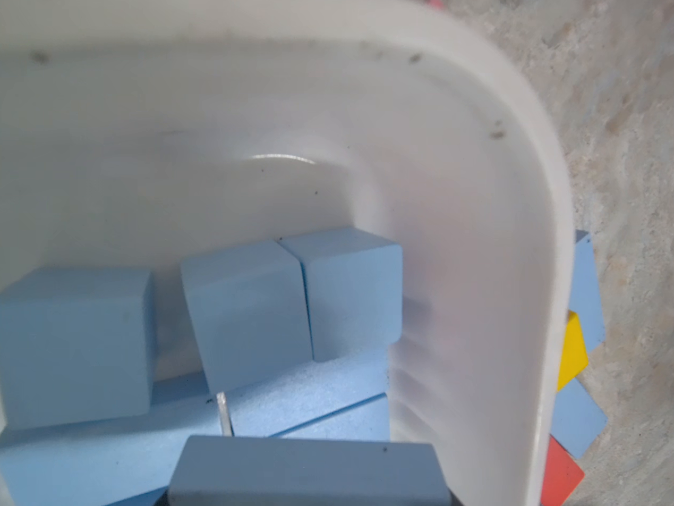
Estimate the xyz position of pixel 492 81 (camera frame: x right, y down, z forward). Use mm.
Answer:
(28, -28, 70)

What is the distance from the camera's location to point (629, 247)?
197 mm

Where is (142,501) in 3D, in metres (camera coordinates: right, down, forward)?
(-0.061, 0.073, 0.099)

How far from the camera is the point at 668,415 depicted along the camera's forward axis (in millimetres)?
264

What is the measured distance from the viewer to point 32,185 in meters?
0.086

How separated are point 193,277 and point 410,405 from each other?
0.104 m

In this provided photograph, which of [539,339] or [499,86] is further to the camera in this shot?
[539,339]

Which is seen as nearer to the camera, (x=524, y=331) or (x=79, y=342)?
(x=79, y=342)

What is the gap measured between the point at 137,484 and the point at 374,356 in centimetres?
8.0

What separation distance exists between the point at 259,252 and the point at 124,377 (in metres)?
0.045

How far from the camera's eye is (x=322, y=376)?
0.369ft

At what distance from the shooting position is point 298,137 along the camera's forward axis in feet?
0.353

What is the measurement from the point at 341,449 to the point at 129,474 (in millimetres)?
64

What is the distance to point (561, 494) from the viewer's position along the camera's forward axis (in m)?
0.204

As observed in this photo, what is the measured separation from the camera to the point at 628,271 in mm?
202

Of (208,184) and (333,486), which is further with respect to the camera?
(208,184)

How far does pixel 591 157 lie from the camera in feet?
0.559

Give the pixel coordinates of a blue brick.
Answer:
(305, 502)

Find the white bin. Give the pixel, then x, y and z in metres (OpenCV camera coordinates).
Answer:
(549, 267), at (0.052, 0.004, 0.092)
